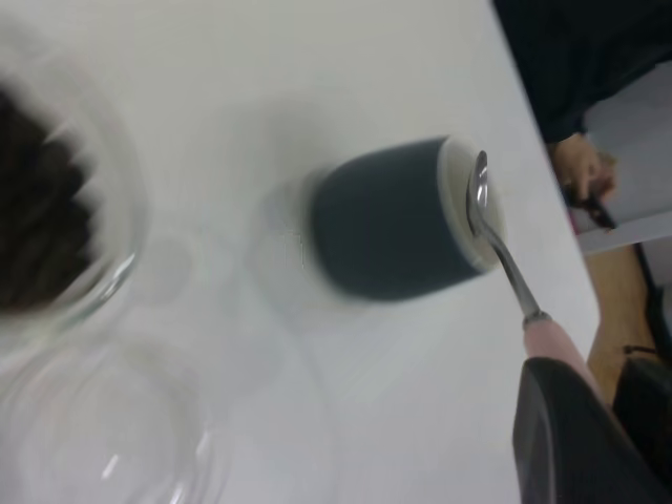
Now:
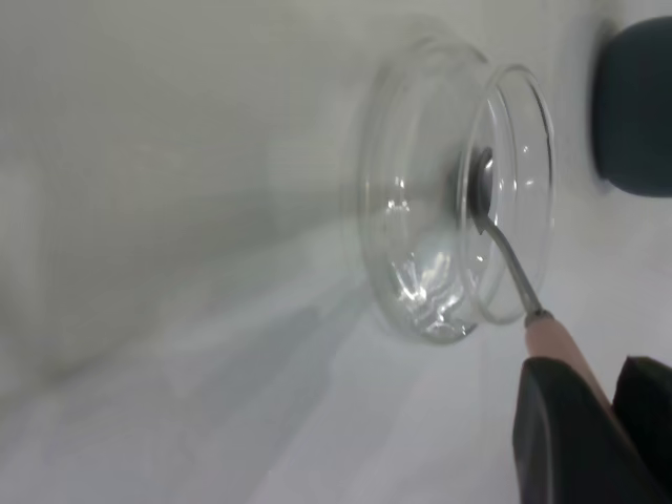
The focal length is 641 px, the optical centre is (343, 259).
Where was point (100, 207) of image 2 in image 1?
out of view
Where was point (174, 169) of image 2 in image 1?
out of view
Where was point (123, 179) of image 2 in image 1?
out of view
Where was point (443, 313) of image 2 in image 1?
out of view
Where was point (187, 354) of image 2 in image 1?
out of view
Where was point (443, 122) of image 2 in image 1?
[93, 390]
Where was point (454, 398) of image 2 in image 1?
out of view
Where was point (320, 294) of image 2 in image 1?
out of view
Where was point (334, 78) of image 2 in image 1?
out of view
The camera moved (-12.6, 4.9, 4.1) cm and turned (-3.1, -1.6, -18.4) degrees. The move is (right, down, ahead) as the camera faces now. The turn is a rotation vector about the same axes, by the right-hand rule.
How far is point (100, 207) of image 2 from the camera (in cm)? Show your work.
Match in image 1: out of view, so can't triangulate
Depth ~ 10.8 cm
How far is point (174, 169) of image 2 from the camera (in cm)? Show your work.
Match in image 1: out of view, so can't triangulate
Depth ~ 12.0 cm
